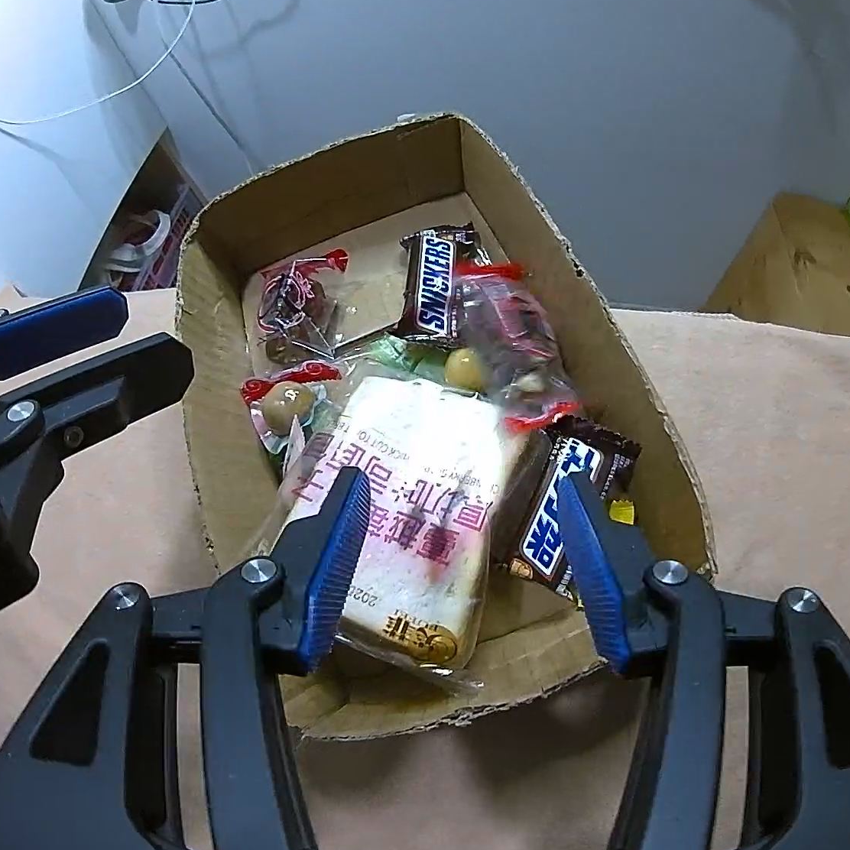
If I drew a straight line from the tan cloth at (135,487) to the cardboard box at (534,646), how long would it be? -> Best guess: 23.7 cm.
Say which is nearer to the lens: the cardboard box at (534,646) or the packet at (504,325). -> The cardboard box is nearer.
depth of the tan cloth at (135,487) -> Depth: 22.7 cm.
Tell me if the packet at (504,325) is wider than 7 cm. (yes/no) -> No
